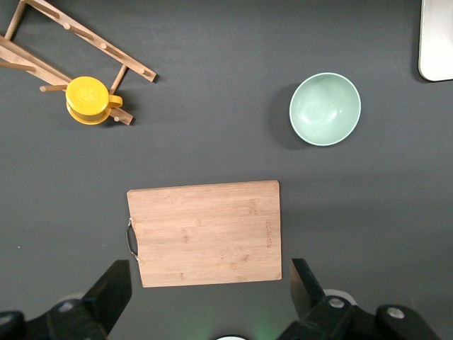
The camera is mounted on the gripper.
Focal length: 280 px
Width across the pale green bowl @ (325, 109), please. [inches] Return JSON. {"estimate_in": 5.3}
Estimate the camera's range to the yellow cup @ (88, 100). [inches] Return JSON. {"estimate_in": 18.1}
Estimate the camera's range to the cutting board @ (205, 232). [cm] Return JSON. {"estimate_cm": 61.5}
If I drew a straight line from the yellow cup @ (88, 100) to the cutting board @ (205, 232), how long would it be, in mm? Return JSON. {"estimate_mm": 352}
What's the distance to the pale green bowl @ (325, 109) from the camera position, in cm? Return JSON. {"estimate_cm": 55.3}
